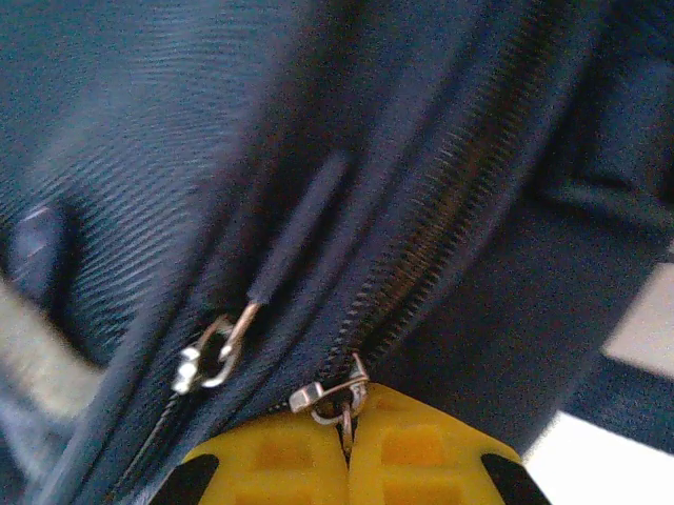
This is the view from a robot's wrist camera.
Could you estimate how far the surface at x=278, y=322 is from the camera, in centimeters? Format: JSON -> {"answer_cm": 7.9}
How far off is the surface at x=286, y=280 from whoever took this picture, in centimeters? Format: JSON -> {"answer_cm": 8.0}
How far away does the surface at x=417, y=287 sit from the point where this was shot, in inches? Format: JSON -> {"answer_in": 3.3}
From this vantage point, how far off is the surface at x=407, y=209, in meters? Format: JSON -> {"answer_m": 0.079}
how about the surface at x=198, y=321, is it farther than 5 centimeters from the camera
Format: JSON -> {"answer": true}
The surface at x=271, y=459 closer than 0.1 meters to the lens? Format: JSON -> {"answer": true}
